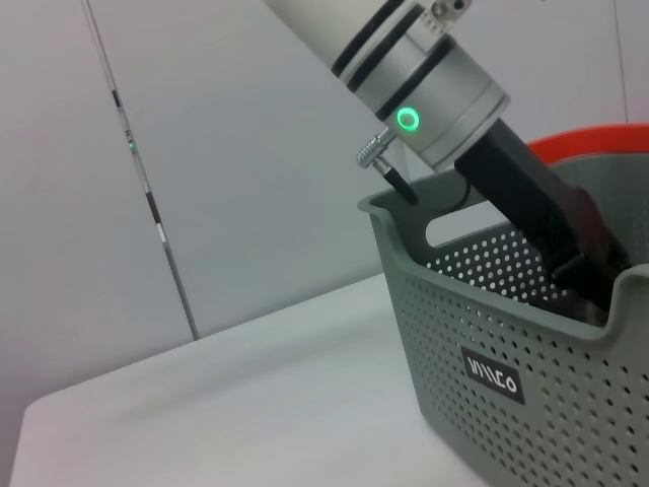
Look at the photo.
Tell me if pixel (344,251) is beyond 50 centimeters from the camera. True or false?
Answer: True.
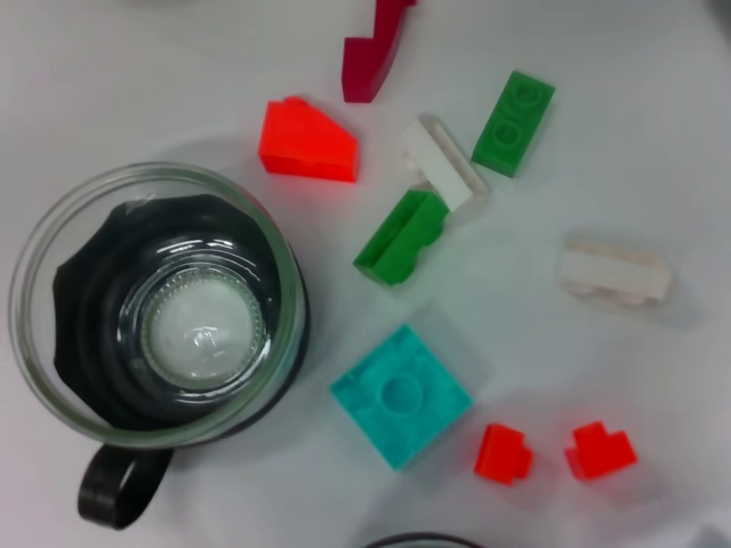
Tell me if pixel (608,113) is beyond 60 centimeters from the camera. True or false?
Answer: False.
